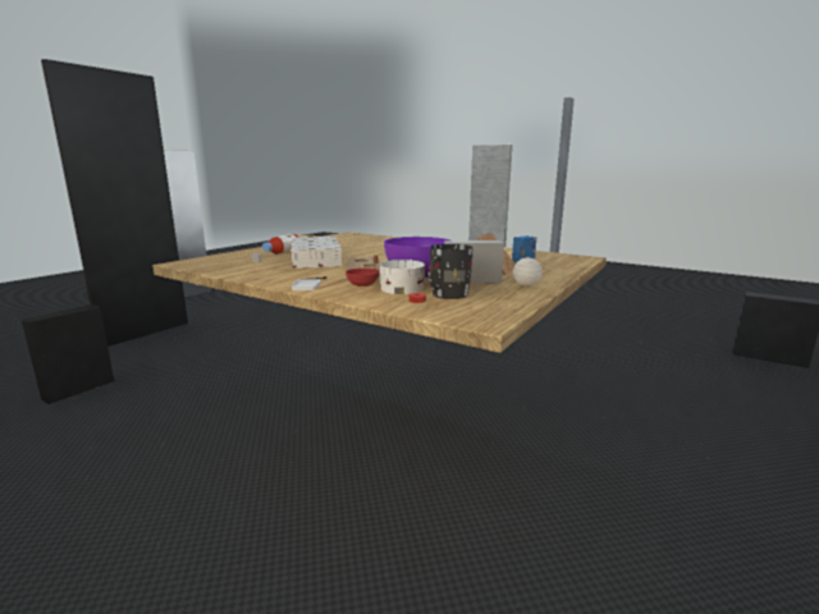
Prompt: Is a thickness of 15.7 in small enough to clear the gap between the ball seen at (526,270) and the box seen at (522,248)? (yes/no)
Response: no

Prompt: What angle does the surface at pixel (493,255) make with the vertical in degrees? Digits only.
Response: 0

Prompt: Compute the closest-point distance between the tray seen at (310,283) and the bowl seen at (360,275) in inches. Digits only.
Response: 2.6

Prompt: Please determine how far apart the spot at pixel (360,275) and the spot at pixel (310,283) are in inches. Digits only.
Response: 5.6

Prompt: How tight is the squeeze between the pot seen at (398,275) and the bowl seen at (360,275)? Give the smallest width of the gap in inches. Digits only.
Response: 0.4

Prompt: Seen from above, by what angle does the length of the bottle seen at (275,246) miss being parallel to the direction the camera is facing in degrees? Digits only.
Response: 32

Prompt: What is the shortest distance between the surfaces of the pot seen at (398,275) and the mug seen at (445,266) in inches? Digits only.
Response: 0.9

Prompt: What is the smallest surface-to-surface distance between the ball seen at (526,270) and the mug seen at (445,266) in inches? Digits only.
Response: 5.3

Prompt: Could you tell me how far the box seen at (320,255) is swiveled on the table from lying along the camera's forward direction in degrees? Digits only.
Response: 13

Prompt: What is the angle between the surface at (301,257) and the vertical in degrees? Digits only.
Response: 0

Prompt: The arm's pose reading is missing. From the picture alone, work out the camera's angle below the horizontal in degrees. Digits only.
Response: 17

